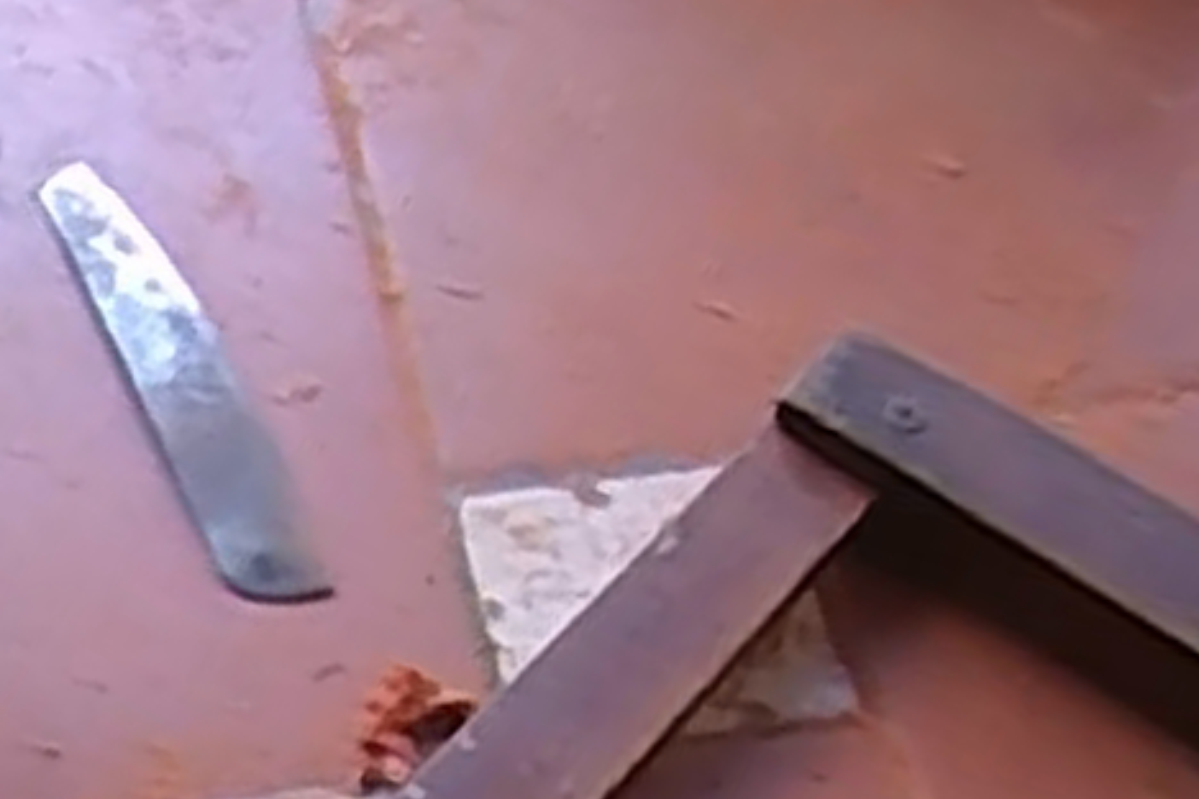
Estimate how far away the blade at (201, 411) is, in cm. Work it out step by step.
Edges: (73, 163), (294, 604)
Physical size ≈ 11.3 cm
Size in pixels = √((294 - 73)² + (604 - 163)²) = 493 px
Focal length ≈ 2060 px
Depth = focal length · physical size / size in pixels = 2060 · 11.3 / 493 = 47.2 cm
